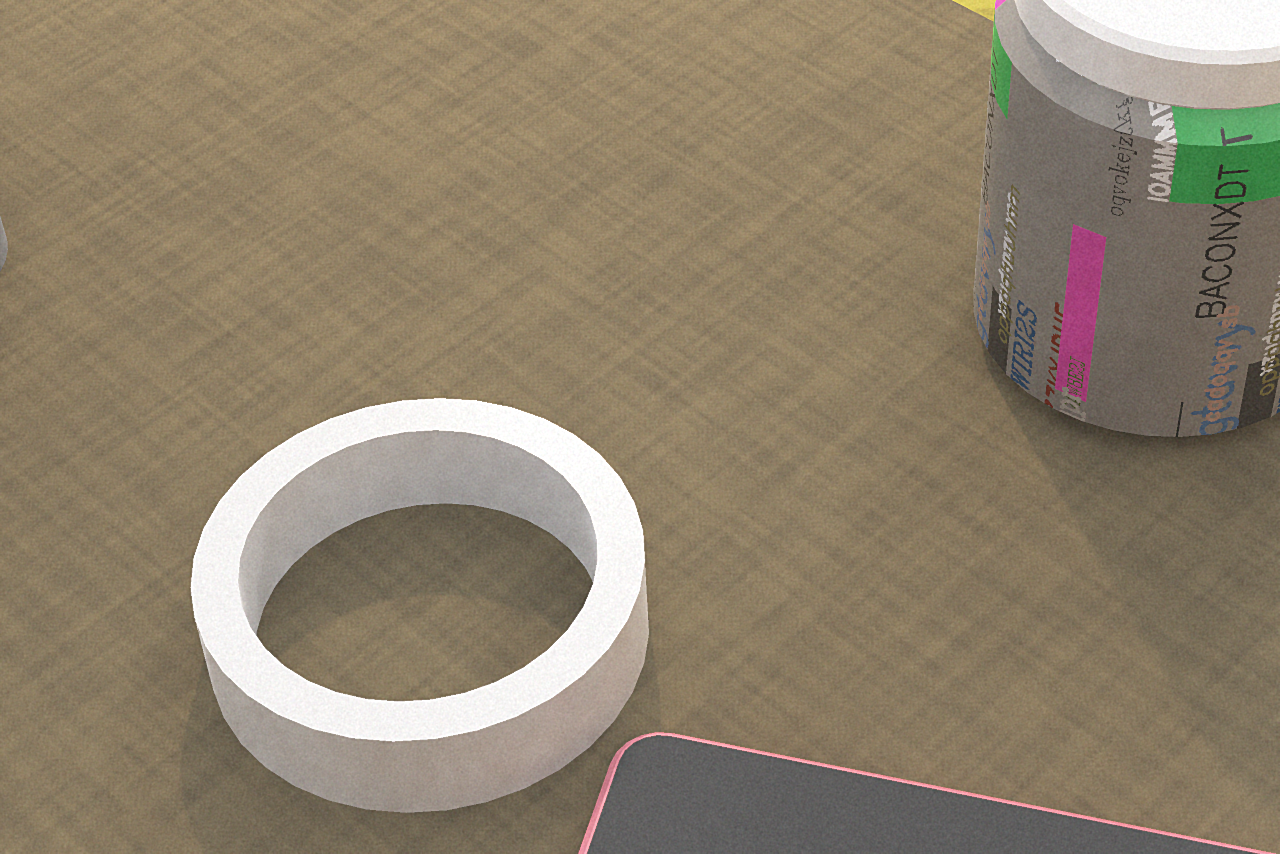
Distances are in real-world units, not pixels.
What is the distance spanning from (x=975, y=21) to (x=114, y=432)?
0.26 m

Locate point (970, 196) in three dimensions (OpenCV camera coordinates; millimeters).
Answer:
(84, -59, 643)

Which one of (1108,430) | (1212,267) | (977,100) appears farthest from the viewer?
(977,100)

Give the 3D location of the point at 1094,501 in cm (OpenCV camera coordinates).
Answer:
(10.2, 1.7, 56.8)

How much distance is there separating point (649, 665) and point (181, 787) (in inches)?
4.00

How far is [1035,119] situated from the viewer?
1.747ft

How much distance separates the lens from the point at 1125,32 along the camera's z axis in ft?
1.66

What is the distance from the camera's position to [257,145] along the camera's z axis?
2.193 feet

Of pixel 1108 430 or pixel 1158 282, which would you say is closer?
pixel 1158 282

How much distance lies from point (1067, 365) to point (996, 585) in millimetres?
55

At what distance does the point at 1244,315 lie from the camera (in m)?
0.55

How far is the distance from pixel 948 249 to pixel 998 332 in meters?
0.05

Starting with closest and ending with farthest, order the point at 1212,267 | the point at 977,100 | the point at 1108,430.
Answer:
the point at 1212,267 < the point at 1108,430 < the point at 977,100

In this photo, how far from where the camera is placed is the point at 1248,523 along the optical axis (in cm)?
56.1

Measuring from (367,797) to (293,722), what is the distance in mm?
24

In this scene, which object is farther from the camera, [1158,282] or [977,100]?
[977,100]

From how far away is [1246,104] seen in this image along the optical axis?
1.669 ft

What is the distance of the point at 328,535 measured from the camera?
0.57 metres

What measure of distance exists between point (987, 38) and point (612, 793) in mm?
275

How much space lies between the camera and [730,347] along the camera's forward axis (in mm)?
607

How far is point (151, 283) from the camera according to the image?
0.63 metres

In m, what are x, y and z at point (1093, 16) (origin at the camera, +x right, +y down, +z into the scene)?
(0.092, -0.083, 0.511)
